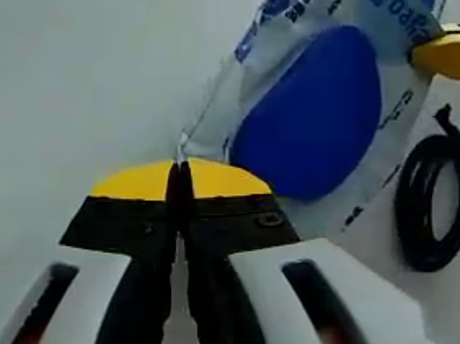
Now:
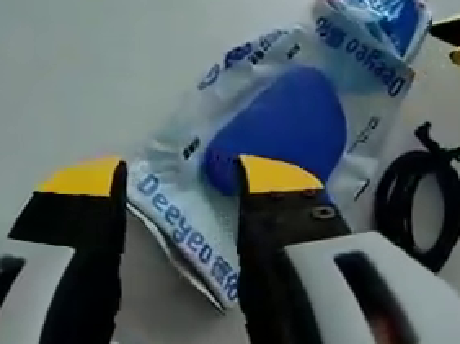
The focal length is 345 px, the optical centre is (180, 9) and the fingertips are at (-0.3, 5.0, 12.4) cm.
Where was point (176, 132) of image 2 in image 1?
[208, 115]
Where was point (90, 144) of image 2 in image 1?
[108, 128]
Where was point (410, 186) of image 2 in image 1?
[432, 173]
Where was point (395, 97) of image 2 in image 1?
[422, 73]
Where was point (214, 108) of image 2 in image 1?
[247, 82]
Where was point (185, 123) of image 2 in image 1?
[218, 102]
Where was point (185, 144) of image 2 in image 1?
[214, 128]
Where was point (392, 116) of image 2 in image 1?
[423, 92]
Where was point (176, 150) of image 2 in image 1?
[210, 136]
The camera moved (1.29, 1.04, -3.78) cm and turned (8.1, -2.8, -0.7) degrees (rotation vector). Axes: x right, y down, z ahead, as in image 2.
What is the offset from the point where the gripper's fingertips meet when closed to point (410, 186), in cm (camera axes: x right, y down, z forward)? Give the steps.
Match in image 1: (432, 173)
Lens distortion: too large to triangulate
Estimated depth: about 18.9 cm
Right of the camera: about 17.1 cm
Down from the camera: about 13.2 cm
From the fingertips = (right, down, depth) - fingertips = (17.1, 13.2, 18.9) - (-0.3, 5.0, 12.4) = (17.4, 8.2, 6.5) cm
Is that point where the fingertips would close? no
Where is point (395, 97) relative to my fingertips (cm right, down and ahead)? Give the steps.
Match in image 1: (422, 73)
Lens distortion: too large to triangulate
Estimated depth: about 21.7 cm
Right of the camera: about 16.2 cm
Down from the camera: about 6.6 cm
From the fingertips = (right, down, depth) - fingertips = (16.2, 6.6, 21.7) - (-0.3, 5.0, 12.4) = (16.5, 1.6, 9.3) cm
Is that point where the fingertips would close? no
